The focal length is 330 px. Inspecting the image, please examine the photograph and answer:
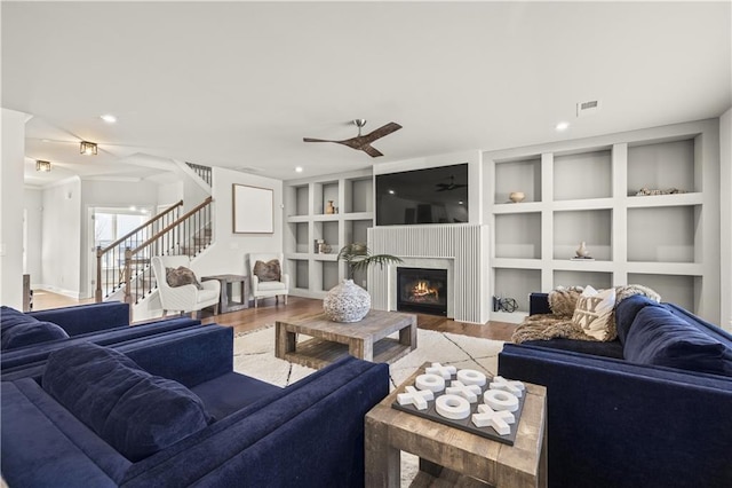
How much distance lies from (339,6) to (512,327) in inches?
176

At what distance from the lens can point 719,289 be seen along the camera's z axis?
12.1ft

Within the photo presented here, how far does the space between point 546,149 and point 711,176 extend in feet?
5.79

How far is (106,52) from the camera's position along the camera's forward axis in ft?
7.93

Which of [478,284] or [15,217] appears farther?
[478,284]

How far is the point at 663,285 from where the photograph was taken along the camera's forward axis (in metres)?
4.34

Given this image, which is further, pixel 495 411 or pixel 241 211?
pixel 241 211

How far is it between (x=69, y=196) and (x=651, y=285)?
1101 centimetres

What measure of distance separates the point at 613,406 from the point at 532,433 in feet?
1.82

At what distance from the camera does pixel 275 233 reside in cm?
730

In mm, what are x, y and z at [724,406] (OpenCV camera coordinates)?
(1248, 563, 1146)

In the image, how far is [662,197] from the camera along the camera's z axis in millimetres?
4016

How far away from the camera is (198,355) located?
1.88 metres

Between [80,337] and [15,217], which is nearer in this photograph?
[80,337]

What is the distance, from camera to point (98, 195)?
7.38m

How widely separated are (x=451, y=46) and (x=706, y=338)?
87.8 inches

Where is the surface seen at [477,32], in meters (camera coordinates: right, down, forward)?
(0.75, -1.42, 2.22)

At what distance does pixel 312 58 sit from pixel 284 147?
98.0 inches

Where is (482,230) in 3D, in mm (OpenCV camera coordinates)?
(1743, -197, 4945)

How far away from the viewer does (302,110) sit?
349 centimetres

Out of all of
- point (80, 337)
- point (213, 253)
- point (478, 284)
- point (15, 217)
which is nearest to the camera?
point (80, 337)

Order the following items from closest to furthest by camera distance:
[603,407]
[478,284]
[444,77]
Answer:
[603,407] < [444,77] < [478,284]

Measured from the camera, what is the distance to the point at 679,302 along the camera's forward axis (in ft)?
13.9
